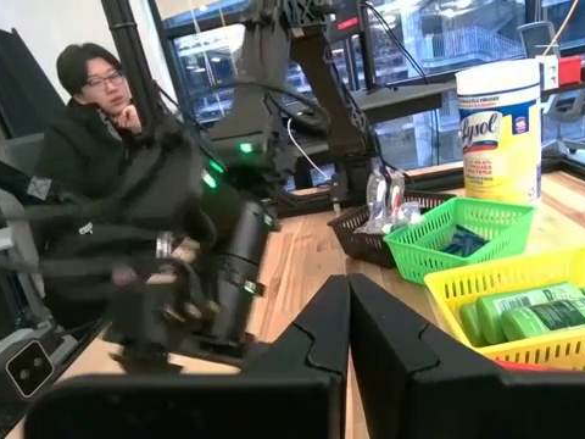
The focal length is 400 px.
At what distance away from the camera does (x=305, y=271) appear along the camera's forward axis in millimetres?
561

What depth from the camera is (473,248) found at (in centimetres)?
48.1

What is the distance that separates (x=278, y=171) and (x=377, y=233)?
0.660 ft

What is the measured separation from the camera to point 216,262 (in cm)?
28.4

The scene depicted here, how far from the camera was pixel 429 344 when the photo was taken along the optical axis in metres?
0.065

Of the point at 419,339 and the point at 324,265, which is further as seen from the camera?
the point at 324,265

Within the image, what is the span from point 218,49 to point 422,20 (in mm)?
1735

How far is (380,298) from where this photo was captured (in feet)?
0.283

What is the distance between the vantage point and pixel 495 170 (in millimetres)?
555

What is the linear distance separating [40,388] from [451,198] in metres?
0.555

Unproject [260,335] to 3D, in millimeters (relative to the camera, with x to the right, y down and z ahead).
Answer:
(-35, 128, 439)

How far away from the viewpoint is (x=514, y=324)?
0.925 ft

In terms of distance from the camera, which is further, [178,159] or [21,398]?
[21,398]

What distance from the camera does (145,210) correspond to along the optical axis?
25.7cm

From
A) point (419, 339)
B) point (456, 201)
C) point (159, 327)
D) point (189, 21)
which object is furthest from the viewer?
point (189, 21)

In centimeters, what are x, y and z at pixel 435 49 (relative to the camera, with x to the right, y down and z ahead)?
(120.6, -143.0, 325.6)

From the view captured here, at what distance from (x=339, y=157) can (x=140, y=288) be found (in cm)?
49.1

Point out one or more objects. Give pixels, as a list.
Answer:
- person (99,110)
